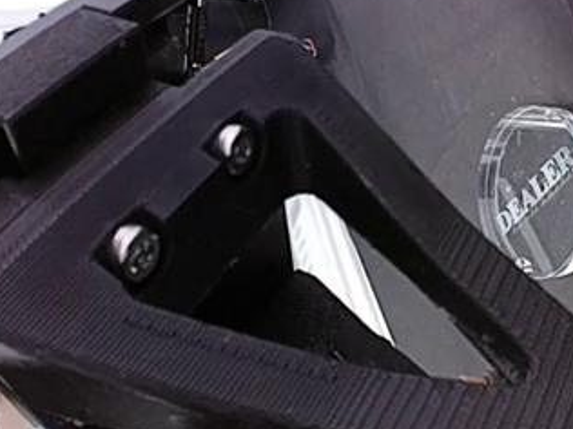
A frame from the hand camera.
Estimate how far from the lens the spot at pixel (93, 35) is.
3.3 in

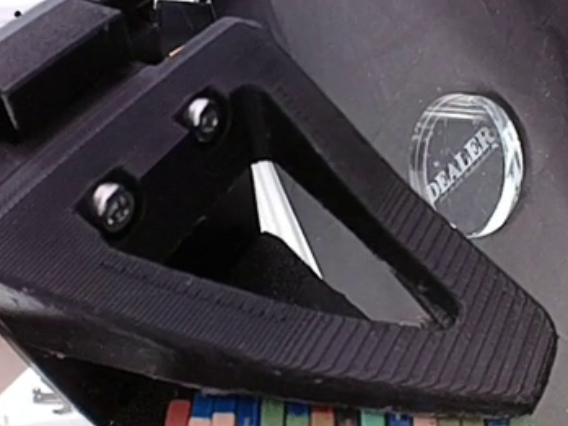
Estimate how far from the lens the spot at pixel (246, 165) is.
3.9 in

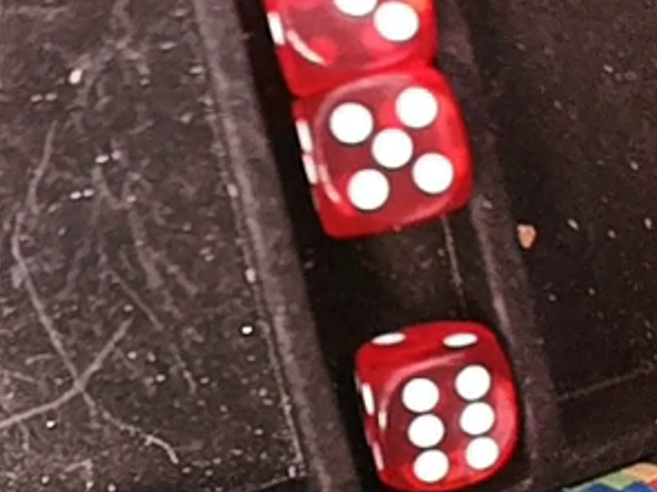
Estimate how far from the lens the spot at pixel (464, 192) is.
3.0 in

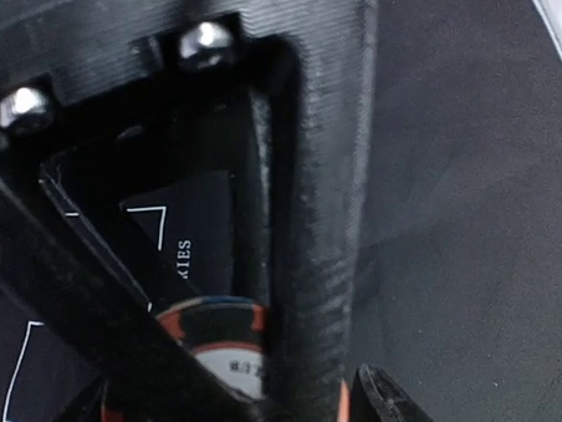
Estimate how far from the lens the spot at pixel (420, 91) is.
9.2 in

